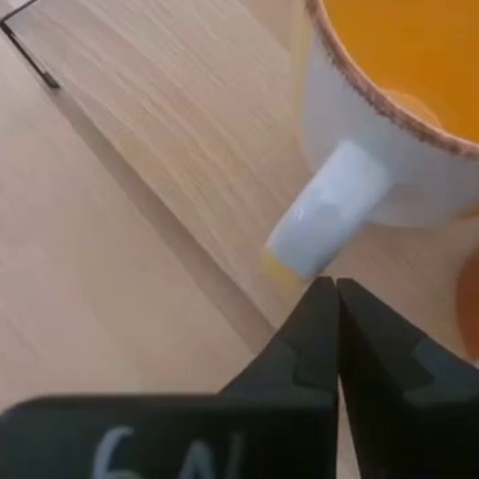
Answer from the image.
- Grasp planning: width of the handle in millimeters? Format: JSON
- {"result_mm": 16}
- What's the z-distance of the handle from the camera in millimeters? Format: JSON
- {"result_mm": 103}
- Check the length of the handle. Give it in millimeters. Format: JSON
- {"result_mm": 35}
